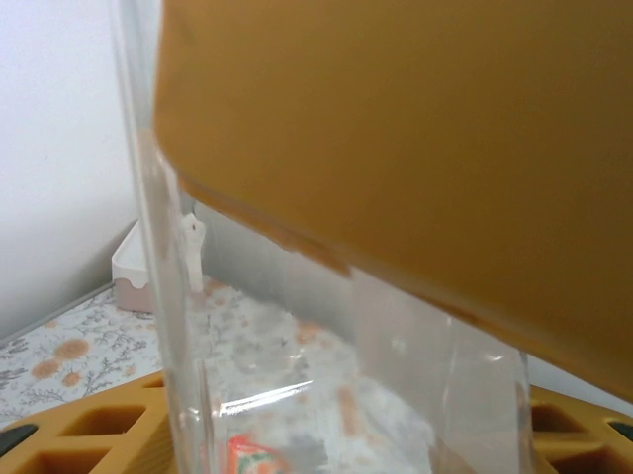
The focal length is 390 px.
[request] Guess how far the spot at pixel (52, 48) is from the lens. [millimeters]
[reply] 501mm
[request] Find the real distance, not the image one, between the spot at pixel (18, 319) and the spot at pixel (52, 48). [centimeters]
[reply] 39.9cm
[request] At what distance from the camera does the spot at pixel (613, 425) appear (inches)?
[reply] 2.4in
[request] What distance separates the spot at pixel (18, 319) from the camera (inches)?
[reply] 23.3in
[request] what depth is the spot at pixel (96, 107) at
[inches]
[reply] 23.0in
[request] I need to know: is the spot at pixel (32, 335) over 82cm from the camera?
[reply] No
